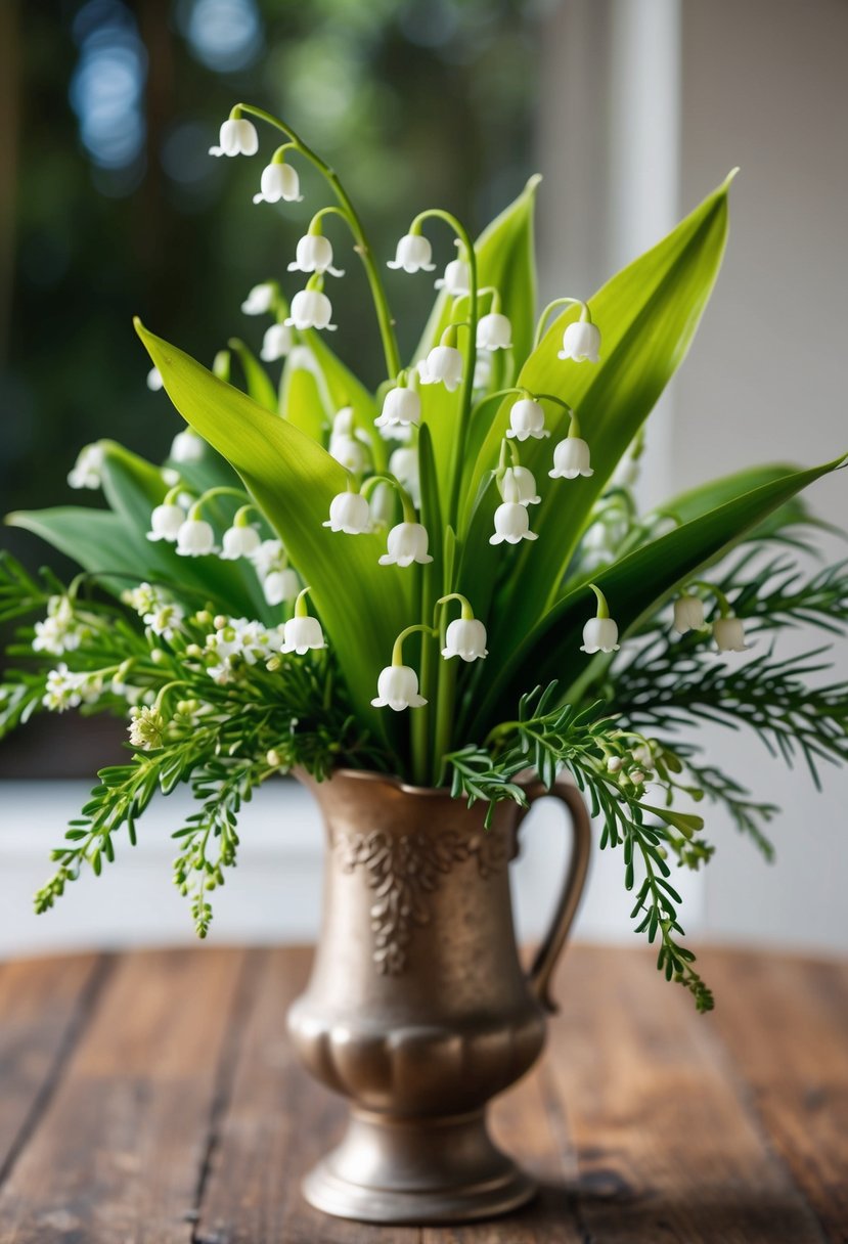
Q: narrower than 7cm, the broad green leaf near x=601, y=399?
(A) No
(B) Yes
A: B
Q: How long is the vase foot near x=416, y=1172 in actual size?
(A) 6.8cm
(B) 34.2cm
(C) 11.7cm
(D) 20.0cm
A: A
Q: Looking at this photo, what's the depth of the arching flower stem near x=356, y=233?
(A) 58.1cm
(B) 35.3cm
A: A
